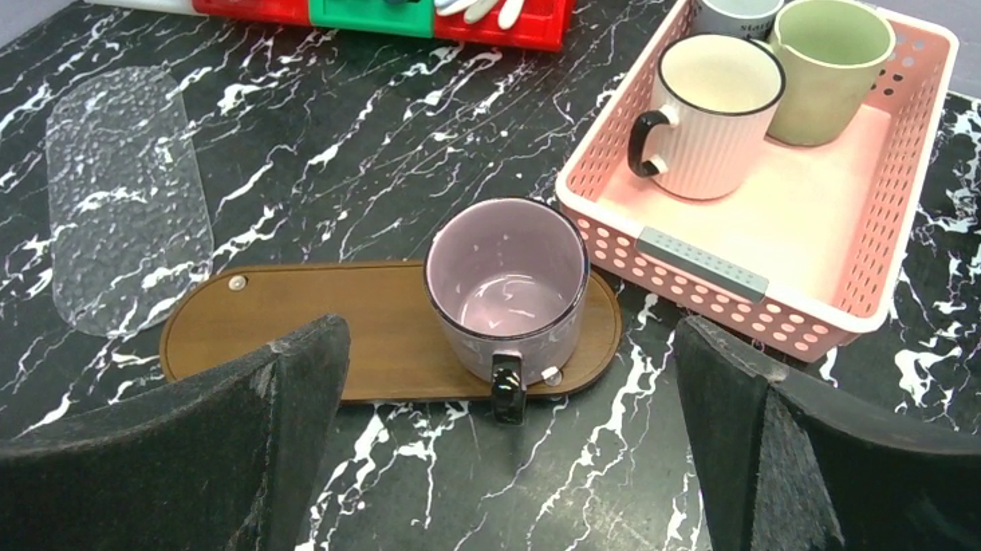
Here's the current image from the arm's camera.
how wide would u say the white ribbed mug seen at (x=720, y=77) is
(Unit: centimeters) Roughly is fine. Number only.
8
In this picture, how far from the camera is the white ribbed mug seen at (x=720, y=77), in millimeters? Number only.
403
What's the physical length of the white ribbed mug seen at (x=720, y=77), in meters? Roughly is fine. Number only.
0.12
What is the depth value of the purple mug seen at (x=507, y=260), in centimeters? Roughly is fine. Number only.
38
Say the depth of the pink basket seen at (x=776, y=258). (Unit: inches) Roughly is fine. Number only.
17
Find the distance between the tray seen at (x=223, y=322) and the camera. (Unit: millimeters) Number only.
392
